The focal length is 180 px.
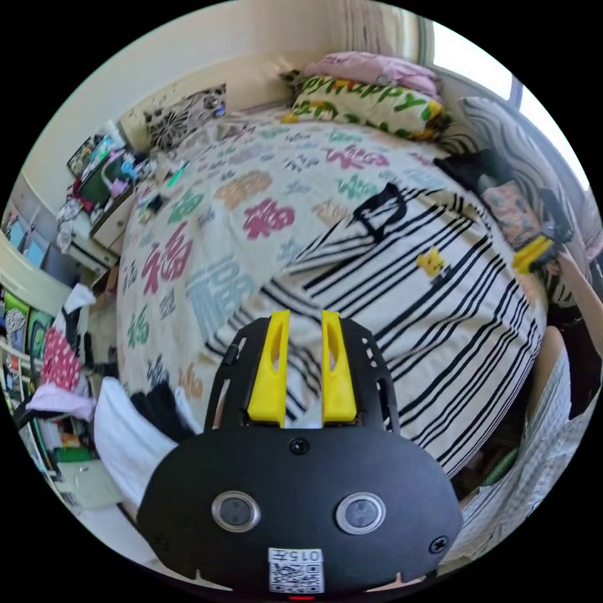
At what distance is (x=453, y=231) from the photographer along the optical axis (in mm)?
318

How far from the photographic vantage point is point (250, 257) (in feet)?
1.133

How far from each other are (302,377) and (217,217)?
430mm

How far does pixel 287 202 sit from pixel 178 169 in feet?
2.516

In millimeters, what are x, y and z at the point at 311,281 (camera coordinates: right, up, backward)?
(14, 45, -314)

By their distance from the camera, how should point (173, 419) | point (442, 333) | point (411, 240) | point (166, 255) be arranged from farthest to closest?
point (166, 255), point (411, 240), point (442, 333), point (173, 419)

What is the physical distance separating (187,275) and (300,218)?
0.285 meters

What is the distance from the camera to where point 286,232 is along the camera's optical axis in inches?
14.06

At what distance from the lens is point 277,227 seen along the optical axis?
364 millimetres

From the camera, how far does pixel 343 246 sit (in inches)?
12.96

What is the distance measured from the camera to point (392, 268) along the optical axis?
30.3 cm

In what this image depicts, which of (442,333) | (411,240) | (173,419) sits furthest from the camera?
(411,240)

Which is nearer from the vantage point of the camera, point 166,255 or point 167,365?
point 167,365

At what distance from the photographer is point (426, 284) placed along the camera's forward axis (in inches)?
11.26

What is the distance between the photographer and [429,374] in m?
0.241

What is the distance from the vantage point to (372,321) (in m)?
0.281

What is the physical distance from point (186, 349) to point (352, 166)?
2.090 ft

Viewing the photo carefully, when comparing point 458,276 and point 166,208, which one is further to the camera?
point 166,208

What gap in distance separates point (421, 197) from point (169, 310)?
67.7 cm

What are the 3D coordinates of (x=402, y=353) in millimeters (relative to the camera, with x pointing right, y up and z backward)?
(162, -76, -259)

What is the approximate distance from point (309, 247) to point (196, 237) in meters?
0.293

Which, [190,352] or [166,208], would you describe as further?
[166,208]

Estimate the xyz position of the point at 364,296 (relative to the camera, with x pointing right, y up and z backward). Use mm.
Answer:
(105, 19, -294)
